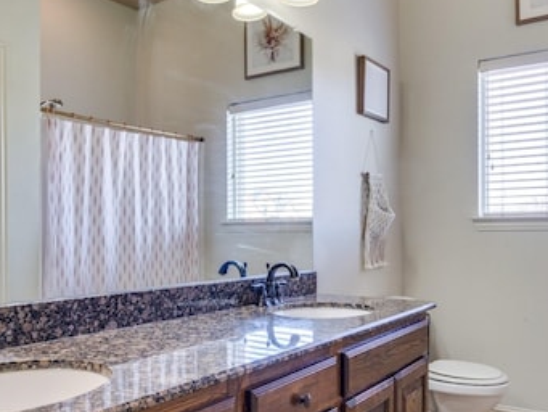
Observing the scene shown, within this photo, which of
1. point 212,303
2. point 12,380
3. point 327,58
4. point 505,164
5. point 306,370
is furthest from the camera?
point 505,164

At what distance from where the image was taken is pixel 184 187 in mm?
1908

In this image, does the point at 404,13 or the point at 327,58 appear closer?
the point at 327,58

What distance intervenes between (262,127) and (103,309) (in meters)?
1.07

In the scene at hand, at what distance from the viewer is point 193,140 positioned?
1969 millimetres

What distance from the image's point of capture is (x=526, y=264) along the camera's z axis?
304 cm

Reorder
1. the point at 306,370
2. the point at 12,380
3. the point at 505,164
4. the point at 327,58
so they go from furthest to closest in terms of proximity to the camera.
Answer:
the point at 505,164, the point at 327,58, the point at 306,370, the point at 12,380

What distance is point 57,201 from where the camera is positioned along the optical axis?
1.45 m

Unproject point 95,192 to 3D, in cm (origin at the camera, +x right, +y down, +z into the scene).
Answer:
(-51, -4, 158)

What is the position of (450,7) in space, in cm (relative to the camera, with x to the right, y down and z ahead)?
(99, -111, 330)

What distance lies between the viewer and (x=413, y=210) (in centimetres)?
336

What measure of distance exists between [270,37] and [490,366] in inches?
84.0

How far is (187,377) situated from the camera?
102 centimetres

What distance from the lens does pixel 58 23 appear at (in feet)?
4.84

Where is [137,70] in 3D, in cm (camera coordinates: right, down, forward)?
(-42, -41, 171)

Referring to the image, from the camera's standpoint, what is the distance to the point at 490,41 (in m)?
3.19

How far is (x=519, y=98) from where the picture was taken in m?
3.12

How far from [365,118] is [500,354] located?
1.49m

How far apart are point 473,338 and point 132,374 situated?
2587 mm

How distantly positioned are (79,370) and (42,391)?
0.08 m

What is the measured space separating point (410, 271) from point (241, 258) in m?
1.55

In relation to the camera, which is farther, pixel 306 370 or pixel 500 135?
pixel 500 135

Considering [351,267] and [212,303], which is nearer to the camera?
[212,303]
